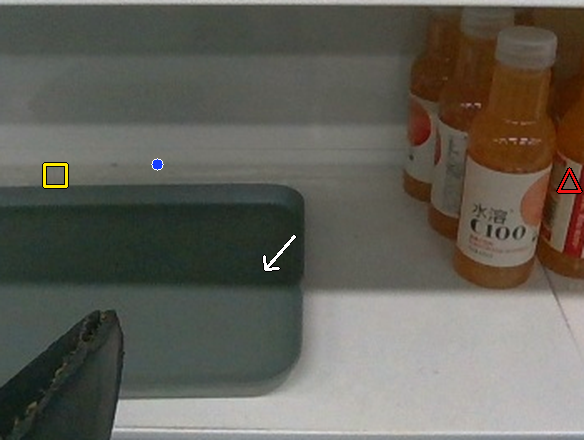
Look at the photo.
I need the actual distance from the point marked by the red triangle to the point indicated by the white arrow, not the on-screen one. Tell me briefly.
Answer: Around 243 mm, point to point.
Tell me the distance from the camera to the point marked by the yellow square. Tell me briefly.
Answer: 687 mm or so.
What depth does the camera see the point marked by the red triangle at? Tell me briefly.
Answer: Looks like 487 mm.
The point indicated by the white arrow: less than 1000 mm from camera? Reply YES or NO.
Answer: YES
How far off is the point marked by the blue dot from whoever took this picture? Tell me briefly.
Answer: Close to 695 mm.
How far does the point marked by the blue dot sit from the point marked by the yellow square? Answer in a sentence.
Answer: I get 101 mm.
